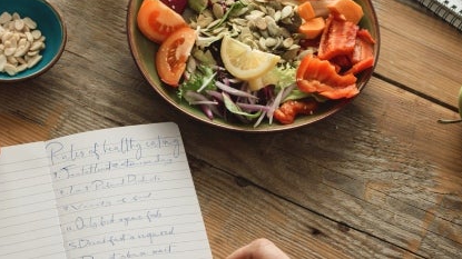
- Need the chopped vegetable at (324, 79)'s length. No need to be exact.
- 5 centimetres
